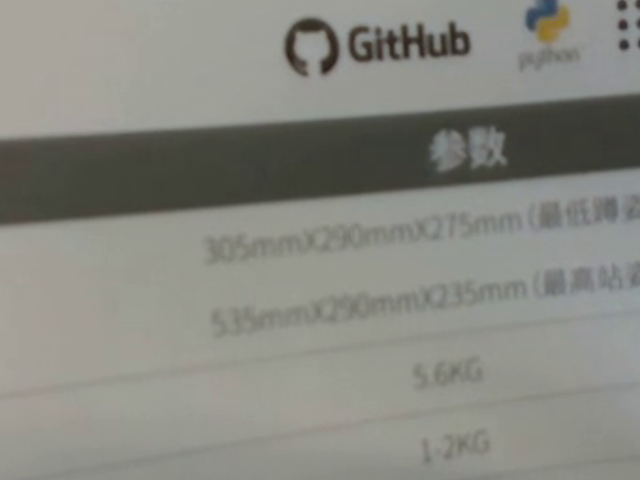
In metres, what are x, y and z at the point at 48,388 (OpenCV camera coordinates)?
(-0.027, 0.014, 0.109)

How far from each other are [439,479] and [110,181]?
0.146 feet

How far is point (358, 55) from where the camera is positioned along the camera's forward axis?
11.5 cm

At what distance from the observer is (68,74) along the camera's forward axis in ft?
0.351

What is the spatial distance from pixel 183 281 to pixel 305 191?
0.049 ft

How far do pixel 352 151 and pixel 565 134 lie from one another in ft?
0.080

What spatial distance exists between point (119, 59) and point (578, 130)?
0.049 metres

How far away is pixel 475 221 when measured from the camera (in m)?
0.118

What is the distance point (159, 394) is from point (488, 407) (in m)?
0.034

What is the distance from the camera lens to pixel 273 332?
110mm

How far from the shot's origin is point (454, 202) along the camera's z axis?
11.7 centimetres

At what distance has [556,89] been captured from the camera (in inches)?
4.83

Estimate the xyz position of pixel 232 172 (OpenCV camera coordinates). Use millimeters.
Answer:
(-8, -7, 111)

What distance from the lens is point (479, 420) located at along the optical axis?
0.117 metres

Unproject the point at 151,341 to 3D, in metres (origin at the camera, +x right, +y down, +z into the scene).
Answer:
(-0.017, 0.010, 0.111)

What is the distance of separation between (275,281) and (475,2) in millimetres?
36

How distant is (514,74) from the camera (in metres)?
0.121

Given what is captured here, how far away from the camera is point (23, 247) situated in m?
0.110
